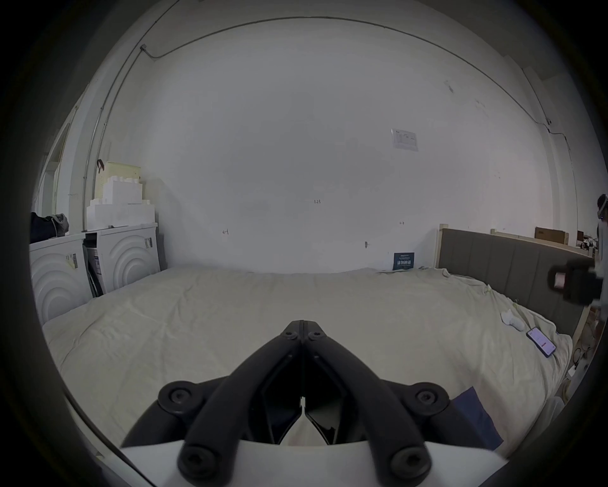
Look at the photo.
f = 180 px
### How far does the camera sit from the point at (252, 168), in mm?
Roughly 1126 millimeters

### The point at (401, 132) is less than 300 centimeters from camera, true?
Yes

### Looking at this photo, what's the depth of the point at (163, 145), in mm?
Roughly 1098 millimeters

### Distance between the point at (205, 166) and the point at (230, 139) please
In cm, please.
Roughly 26.7 centimeters

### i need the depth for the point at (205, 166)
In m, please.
Roughly 1.128 meters

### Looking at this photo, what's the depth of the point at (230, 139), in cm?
Roughly 109.5 centimeters

